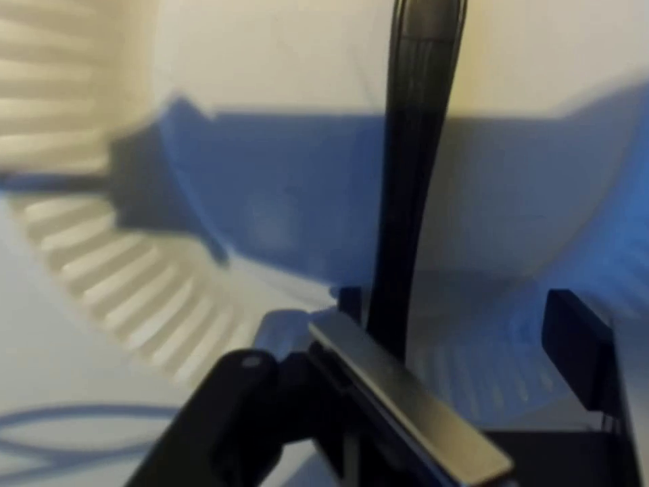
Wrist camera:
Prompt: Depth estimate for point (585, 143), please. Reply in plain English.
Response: Close to 14.3 cm.

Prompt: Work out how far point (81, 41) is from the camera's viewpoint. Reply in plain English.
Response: Roughly 12.9 cm.

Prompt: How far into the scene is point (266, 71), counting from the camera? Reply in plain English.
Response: Estimated at 13.5 cm.

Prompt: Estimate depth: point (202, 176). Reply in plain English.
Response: That's 14.7 cm.

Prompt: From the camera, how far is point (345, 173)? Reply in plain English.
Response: It's 14.6 cm away.

